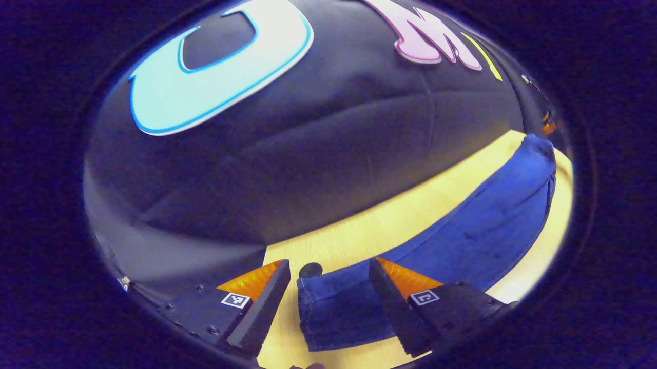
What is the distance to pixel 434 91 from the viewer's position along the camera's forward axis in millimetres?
189

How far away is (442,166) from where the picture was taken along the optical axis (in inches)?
12.39

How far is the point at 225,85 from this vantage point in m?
0.124

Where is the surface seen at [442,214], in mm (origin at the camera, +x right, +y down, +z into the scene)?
(233, 64, 273)

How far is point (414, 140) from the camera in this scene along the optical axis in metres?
0.245

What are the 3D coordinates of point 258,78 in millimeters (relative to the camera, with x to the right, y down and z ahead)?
(-76, -135, 130)

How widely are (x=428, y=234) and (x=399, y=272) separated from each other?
0.631 ft

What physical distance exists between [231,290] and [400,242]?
0.916 ft

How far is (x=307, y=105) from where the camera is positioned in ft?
0.532

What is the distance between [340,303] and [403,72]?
1.337 feet

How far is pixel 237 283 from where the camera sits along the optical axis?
8.7 cm

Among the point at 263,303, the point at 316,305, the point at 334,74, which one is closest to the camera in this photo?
the point at 263,303

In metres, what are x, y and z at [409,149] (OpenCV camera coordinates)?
(0.144, -0.074, 0.257)

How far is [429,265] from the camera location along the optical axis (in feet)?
0.647

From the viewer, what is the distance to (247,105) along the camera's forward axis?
5.67 inches

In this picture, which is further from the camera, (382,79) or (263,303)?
(382,79)

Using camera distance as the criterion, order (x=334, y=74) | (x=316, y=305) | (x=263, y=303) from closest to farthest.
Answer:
(x=263, y=303) → (x=334, y=74) → (x=316, y=305)

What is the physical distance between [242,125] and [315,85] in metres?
0.097

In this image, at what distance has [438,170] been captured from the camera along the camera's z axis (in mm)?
320

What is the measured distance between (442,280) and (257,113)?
0.351 metres

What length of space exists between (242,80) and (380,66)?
0.169 metres

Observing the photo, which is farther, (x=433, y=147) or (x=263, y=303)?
(x=433, y=147)
